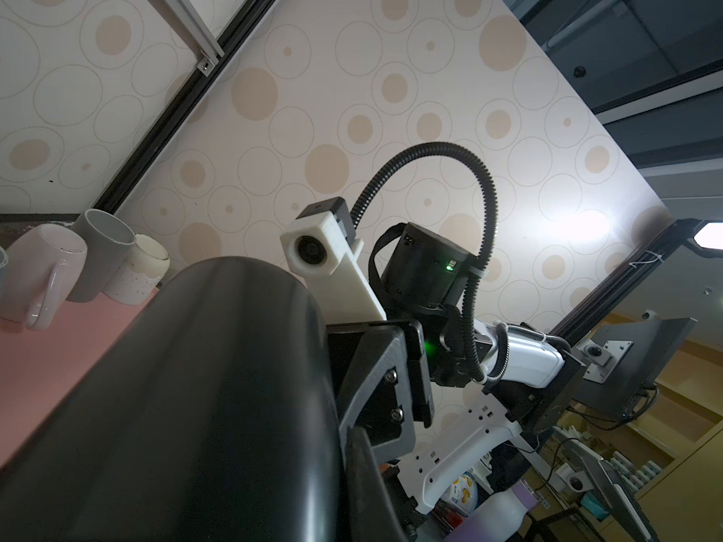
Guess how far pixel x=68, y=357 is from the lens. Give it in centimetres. 35.3 cm
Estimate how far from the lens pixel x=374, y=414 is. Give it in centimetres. 18.1 cm
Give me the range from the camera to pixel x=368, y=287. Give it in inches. 8.0 in
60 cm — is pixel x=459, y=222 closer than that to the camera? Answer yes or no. no
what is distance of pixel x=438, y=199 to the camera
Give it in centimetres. 74.5 cm
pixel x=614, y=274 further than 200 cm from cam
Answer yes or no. no
